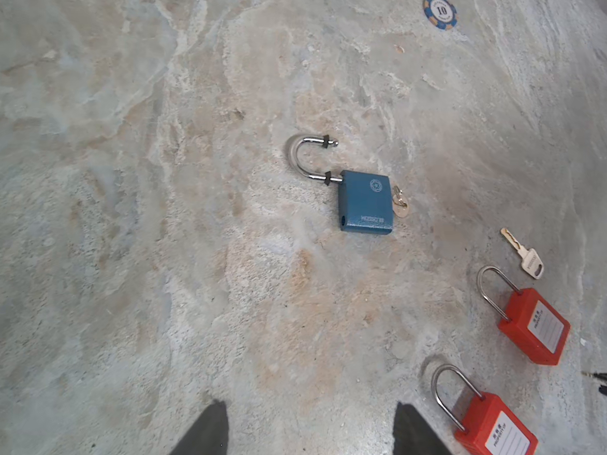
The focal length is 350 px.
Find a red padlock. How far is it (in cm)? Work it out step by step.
Position in the image: (532, 324)
Edge pixels: (503, 332), (540, 295)
Span in the image = √((540 - 503)² + (332 - 295)²) = 52 px
True span ≈ 4.2 cm
Distance = focal length · true span / span in the image = 350 · 4.2 / 52 = 28.3 cm
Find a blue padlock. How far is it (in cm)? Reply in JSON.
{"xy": [364, 190], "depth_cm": 26.6}
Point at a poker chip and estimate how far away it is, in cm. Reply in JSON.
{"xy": [439, 11], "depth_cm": 36.6}
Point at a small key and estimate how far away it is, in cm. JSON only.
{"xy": [532, 265], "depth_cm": 31.7}
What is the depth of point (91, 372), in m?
0.199
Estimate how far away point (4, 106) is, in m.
0.220
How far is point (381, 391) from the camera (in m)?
0.247
